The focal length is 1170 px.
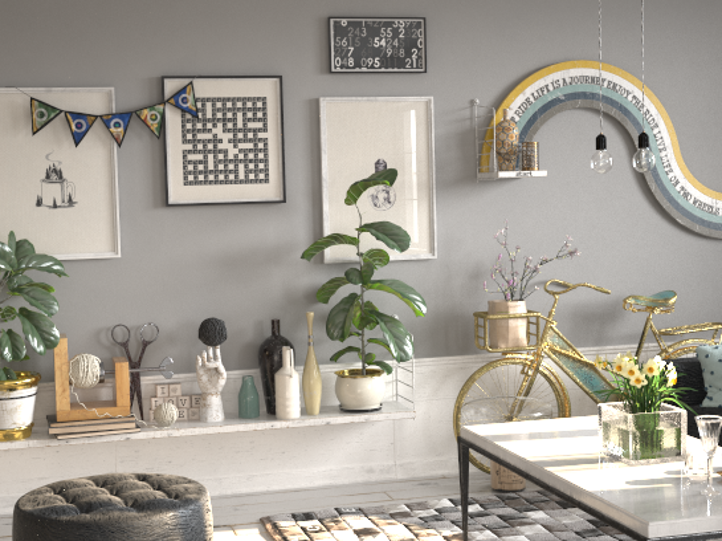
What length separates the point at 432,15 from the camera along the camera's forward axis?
5.81 metres

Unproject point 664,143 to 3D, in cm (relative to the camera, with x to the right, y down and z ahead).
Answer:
(157, -66, 615)

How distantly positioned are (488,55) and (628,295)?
1456 millimetres

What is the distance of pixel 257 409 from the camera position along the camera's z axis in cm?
549

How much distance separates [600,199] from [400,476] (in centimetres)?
176

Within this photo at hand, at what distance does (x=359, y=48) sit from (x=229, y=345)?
1.57 m

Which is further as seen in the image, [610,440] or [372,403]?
[372,403]

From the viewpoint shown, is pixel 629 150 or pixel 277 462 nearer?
pixel 277 462

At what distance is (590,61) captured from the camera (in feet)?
19.7

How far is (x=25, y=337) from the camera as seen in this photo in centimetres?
500

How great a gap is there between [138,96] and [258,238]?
88cm

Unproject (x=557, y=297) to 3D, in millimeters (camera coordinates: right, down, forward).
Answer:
(971, 135, 5856)

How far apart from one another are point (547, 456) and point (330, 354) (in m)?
1.90

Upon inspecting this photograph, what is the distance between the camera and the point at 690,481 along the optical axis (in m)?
3.66

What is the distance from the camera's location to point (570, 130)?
6044 mm

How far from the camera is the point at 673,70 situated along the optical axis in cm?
619

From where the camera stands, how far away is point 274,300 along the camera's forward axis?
18.6 feet

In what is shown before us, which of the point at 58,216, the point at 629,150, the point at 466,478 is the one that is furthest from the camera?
the point at 629,150

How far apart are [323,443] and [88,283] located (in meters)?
1.39

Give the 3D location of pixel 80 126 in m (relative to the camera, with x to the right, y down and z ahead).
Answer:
(-1.29, -0.66, 5.32)

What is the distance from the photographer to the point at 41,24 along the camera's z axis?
5299 millimetres

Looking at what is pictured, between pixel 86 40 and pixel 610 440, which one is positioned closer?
pixel 610 440

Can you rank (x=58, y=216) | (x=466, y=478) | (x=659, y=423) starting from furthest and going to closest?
(x=58, y=216), (x=466, y=478), (x=659, y=423)
